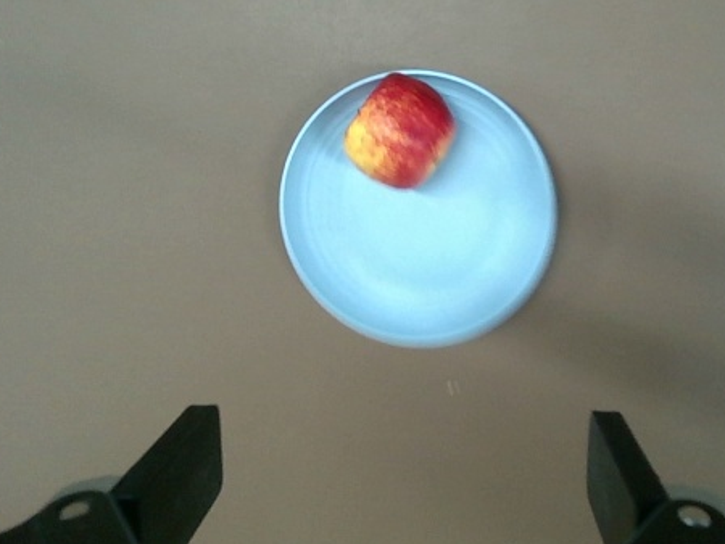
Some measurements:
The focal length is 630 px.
### Would the hand remain short of the blue plate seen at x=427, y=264 following a 44 centimetres forward move along its axis?
no

### how far is the hand from the apple at the finger tips
(in cm) No need to be exact.
25 centimetres

